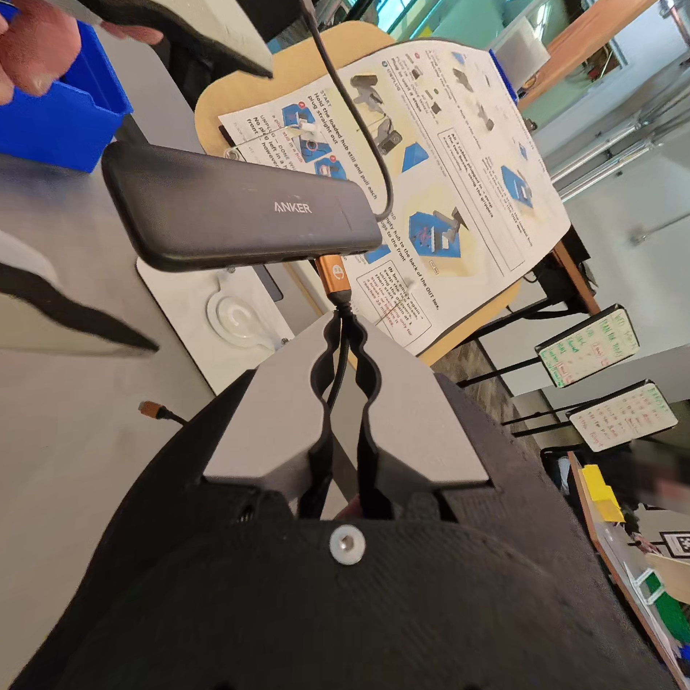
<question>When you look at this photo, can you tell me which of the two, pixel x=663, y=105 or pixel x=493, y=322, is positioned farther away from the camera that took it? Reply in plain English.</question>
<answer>Given pixel x=663, y=105 and pixel x=493, y=322, the farther one from the lens is pixel x=663, y=105.</answer>
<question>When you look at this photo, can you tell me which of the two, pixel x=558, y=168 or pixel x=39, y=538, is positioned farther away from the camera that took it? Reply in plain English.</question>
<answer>Given pixel x=558, y=168 and pixel x=39, y=538, the farther one from the lens is pixel x=558, y=168.</answer>
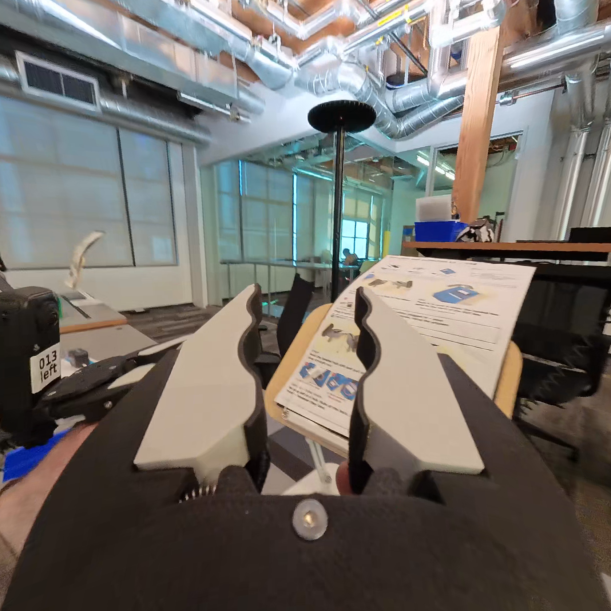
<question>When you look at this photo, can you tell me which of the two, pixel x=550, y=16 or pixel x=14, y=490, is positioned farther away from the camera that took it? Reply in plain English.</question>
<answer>Given pixel x=550, y=16 and pixel x=14, y=490, the farther one from the lens is pixel x=550, y=16.</answer>
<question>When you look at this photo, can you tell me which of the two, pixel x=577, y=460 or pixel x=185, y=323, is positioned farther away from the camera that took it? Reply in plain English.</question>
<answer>Given pixel x=577, y=460 and pixel x=185, y=323, the farther one from the lens is pixel x=185, y=323.</answer>
